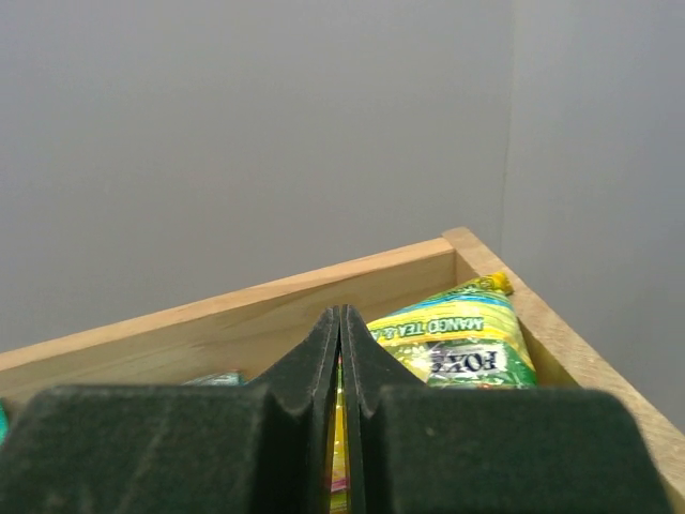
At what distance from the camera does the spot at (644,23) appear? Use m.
0.339 metres

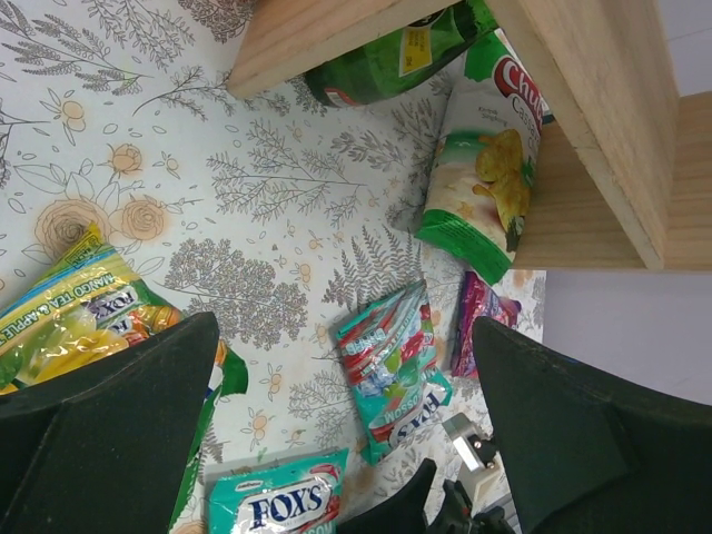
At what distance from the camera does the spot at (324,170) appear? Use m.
0.395 metres

